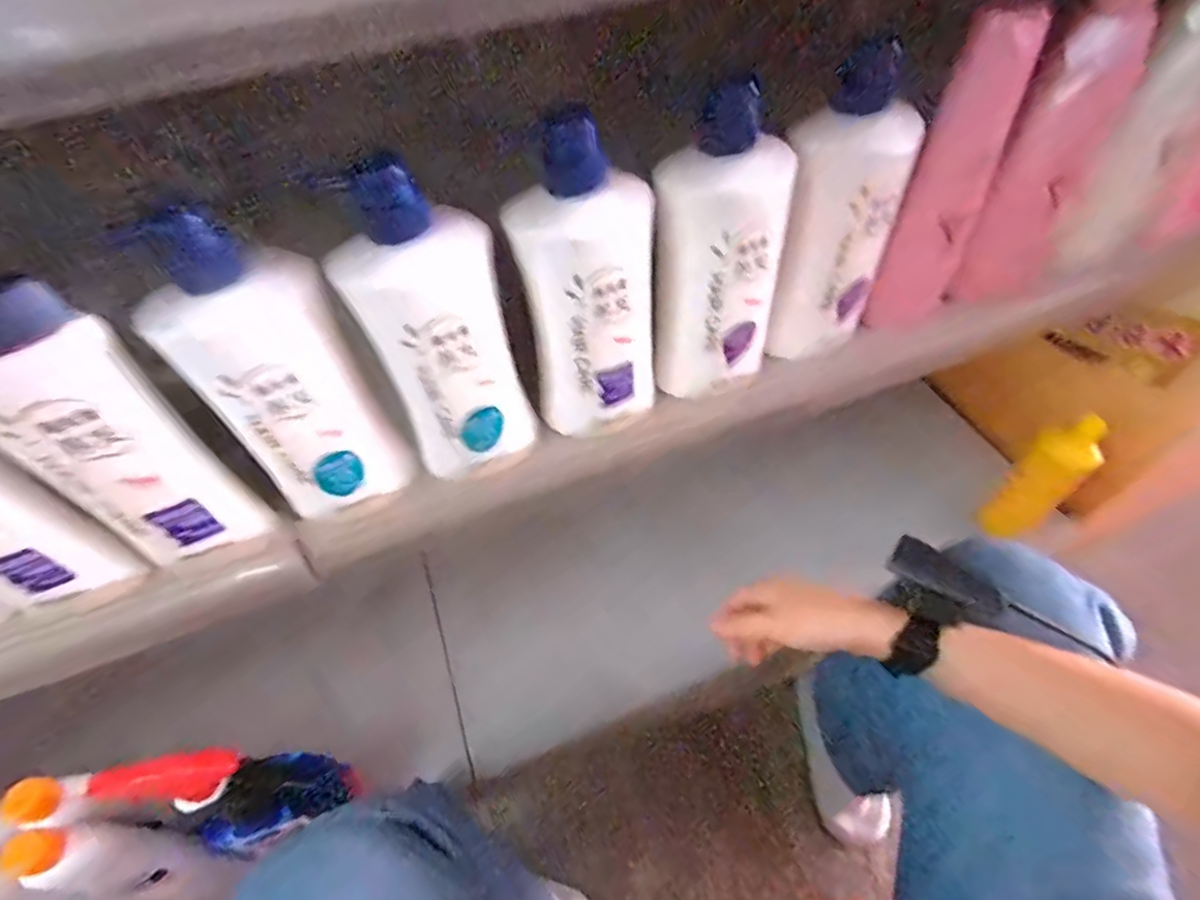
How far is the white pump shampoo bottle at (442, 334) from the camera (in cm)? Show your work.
Edges: (361, 158), (517, 459)
Physical size ≈ 21.4 cm
Apparent size = sqrt((517 - 361)^2 + (459 - 158)^2) = 339 px
Focal length ≈ 580 px
Distance = focal length * physical size / apparent size = 580 * 21.4 / 339 = 36.6 cm
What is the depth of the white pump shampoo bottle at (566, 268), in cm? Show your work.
Edges: (555, 108), (623, 425)
Physical size ≈ 21.1 cm
Apparent size = sqrt((623 - 555)^2 + (425 - 108)^2) = 324 px
Distance = focal length * physical size / apparent size = 580 * 21.1 / 324 = 37.8 cm
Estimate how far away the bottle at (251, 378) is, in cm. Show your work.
Edges: (153, 216), (397, 492)
Physical size ≈ 21.6 cm
Apparent size = sqrt((397 - 153)^2 + (492 - 216)^2) = 368 px
Distance = focal length * physical size / apparent size = 580 * 21.6 / 368 = 34.0 cm
